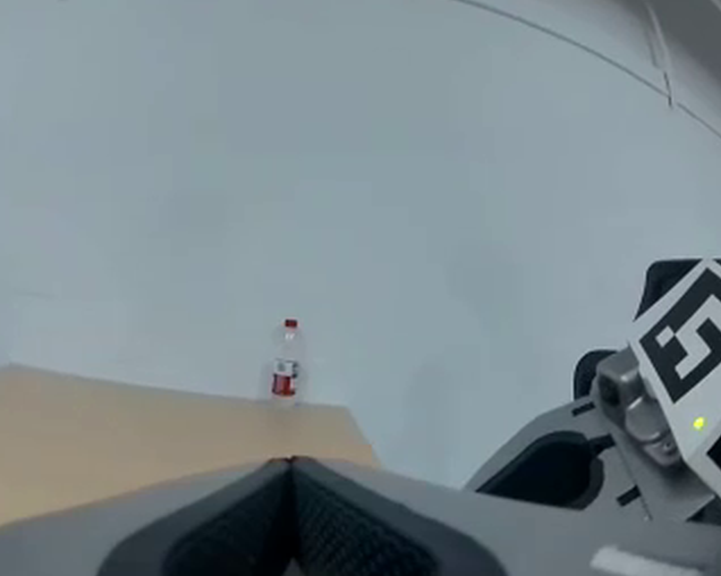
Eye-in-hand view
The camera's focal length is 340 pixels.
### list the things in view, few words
bottle, tabletop, wall, gripper fingers, black-and-white marker

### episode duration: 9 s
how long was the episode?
The episode lasted 9 s.

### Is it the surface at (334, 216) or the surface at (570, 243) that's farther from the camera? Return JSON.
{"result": "surface at (570, 243)"}

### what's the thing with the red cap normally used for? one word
Drinking

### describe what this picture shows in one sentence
A wrist camera view past dark gripper fingers shows a clear plastic bottle with a red cap standing on a light wooden surface against a pale wall.

